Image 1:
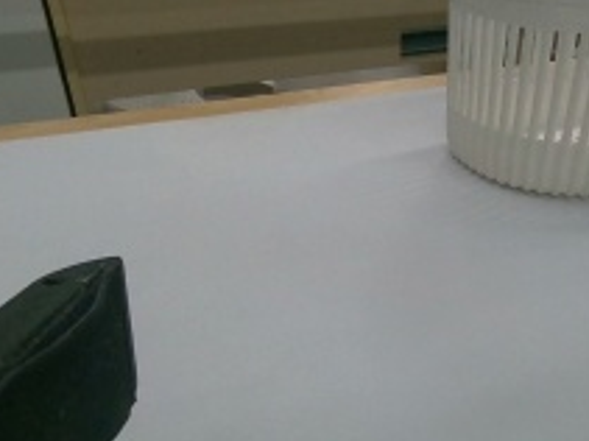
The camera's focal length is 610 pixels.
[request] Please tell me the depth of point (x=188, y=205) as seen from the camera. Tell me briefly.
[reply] Measured from the camera, point (x=188, y=205) is 31.1cm away.
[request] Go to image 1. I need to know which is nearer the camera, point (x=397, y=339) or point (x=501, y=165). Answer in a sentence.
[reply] From the camera's viewpoint, the closer of point (x=397, y=339) and point (x=501, y=165) is point (x=397, y=339).
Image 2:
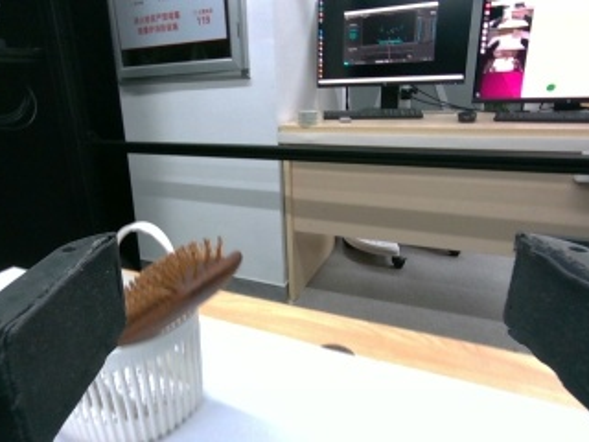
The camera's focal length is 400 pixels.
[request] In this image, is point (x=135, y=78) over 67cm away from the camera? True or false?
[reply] True.
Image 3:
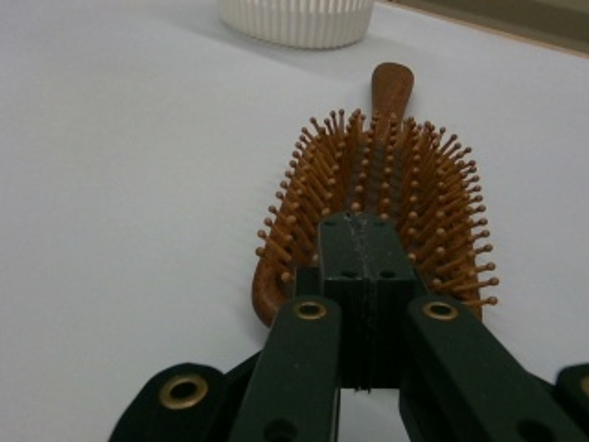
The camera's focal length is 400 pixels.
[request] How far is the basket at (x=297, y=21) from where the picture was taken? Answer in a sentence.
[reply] The z-distance from the camera to the basket at (x=297, y=21) is 32.2cm.
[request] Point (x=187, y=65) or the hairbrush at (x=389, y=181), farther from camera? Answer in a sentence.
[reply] Of the two, point (x=187, y=65) and the hairbrush at (x=389, y=181), the farther is point (x=187, y=65).
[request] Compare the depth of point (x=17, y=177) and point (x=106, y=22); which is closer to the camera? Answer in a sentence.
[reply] Between point (x=17, y=177) and point (x=106, y=22), the one closer to the camera is point (x=17, y=177).
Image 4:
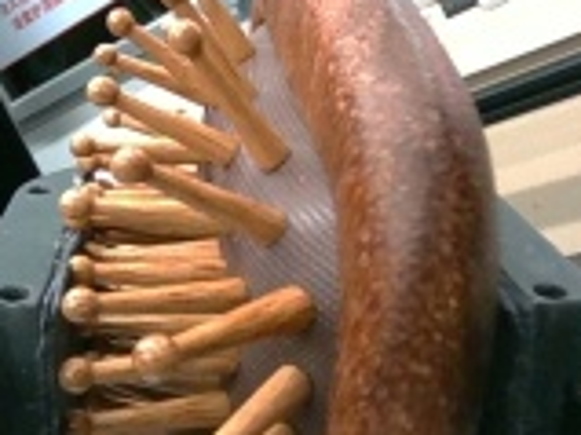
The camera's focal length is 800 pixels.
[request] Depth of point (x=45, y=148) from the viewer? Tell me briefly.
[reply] The depth of point (x=45, y=148) is 160.2cm.
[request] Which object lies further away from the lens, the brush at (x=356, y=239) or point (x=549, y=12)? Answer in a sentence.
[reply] Checking the brush at (x=356, y=239) against point (x=549, y=12), the farther from the camera turns out to be point (x=549, y=12).
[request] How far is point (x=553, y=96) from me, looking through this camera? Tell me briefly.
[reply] The z-distance from the camera to point (x=553, y=96) is 94.1cm.
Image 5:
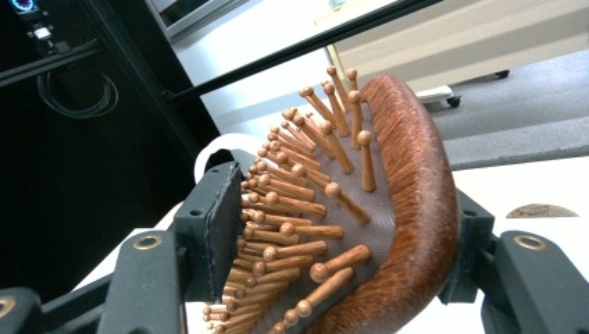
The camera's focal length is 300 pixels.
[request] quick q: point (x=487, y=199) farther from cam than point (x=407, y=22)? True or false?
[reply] False.
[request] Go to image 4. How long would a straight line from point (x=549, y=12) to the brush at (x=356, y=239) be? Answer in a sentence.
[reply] The Euclidean distance from point (x=549, y=12) to the brush at (x=356, y=239) measures 117.1cm.
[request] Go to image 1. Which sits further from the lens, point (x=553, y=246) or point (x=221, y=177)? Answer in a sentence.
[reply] Comparing point (x=221, y=177) with point (x=553, y=246), the object at greater depth is point (x=221, y=177).
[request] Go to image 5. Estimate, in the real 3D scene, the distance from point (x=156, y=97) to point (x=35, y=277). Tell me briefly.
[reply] Measured point to point, point (x=156, y=97) and point (x=35, y=277) are 81.1cm apart.
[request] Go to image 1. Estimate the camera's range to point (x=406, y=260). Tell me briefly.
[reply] The z-distance from the camera to point (x=406, y=260) is 25.7cm.
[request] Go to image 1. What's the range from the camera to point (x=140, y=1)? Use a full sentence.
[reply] The distance from the camera to point (x=140, y=1) comes out to 133.8cm.
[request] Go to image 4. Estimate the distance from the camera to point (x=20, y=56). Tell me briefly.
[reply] From the lens, point (x=20, y=56) is about 151.8cm away.
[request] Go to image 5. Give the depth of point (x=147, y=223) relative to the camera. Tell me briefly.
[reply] The camera sees point (x=147, y=223) at a depth of 142.5cm.
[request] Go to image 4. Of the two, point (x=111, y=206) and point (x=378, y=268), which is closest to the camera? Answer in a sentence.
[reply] Of point (x=111, y=206) and point (x=378, y=268), the one in front from the camera's view is point (x=378, y=268).
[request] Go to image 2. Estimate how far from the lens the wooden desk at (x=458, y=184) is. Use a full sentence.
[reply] The distance from the camera to the wooden desk at (x=458, y=184) comes out to 132.0cm.
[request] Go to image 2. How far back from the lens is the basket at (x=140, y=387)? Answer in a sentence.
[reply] In camera coordinates, the basket at (x=140, y=387) has a depth of 29.8cm.
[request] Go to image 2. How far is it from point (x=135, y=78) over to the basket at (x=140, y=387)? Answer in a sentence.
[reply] A straight line from point (x=135, y=78) to the basket at (x=140, y=387) would be 158.7cm long.
